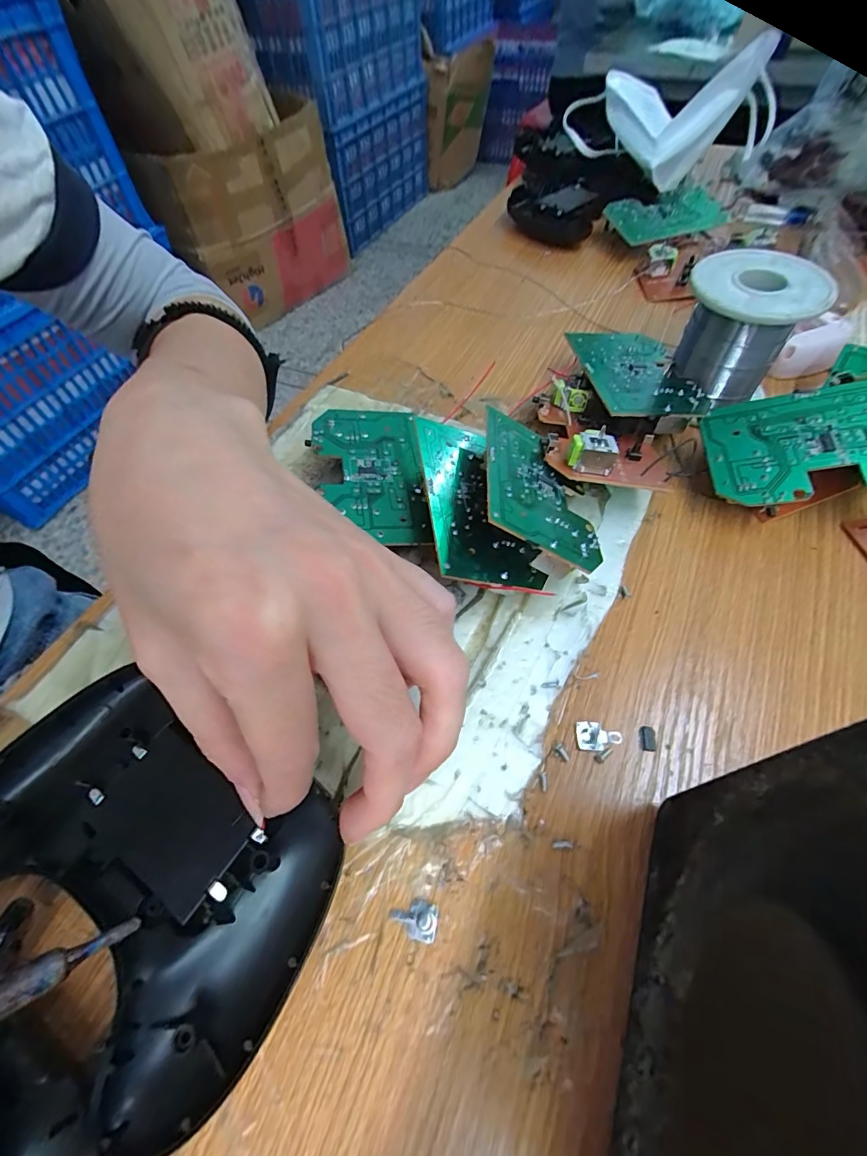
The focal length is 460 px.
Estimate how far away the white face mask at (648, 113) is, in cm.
37.2
